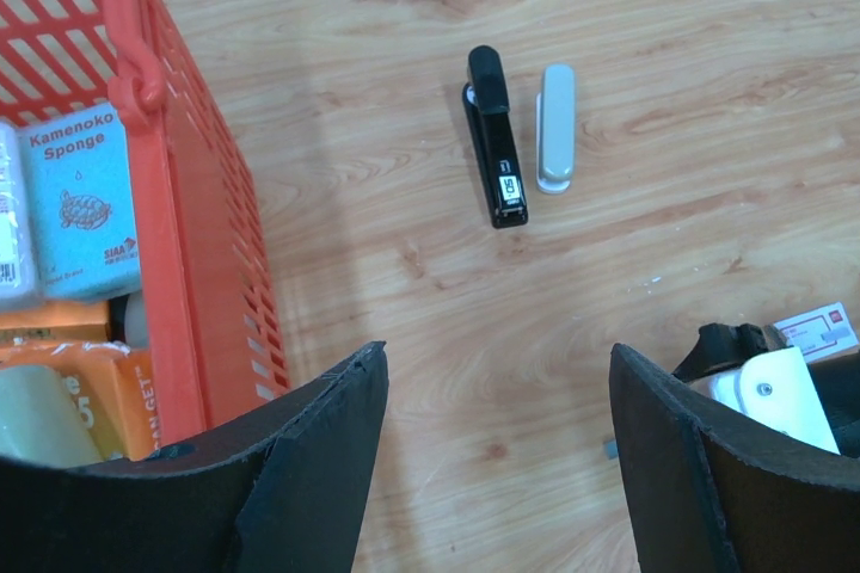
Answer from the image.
Operator: The black stapler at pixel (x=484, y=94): still ahead of the fingertips after they advance 40 cm in the direction they face? (Y/N)
Robot: N
Operator: I need to center on the black stapler. Shift left or right? Tell me briefly.
Robot: For the black stapler, it's left.
Operator: Report the distance the red basket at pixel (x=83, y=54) lies ahead of the fingertips along the gripper's heading. Tell me briefly.
Robot: 22.8 cm.
Operator: Right or left: which way to slide the gripper toward the red basket? Tell me briefly.
Robot: I'm going with left.
